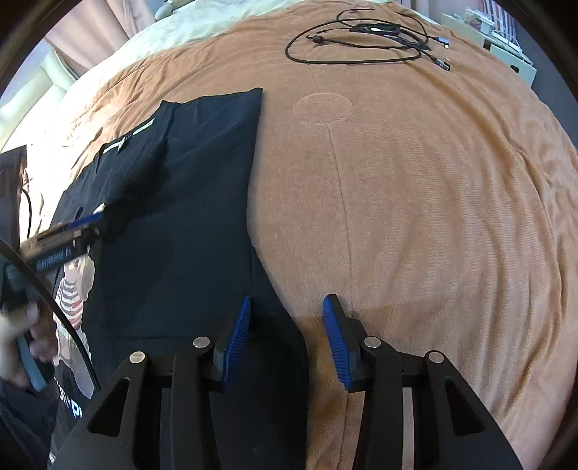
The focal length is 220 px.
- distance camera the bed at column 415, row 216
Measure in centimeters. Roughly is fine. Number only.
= 13
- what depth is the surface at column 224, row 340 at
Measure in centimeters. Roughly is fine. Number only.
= 8
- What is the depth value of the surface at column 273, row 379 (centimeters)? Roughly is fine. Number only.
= 11
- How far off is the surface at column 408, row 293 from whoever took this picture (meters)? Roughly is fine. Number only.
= 0.11
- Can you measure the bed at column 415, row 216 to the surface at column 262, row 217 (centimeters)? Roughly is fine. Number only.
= 10
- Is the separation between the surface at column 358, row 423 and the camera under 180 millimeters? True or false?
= true
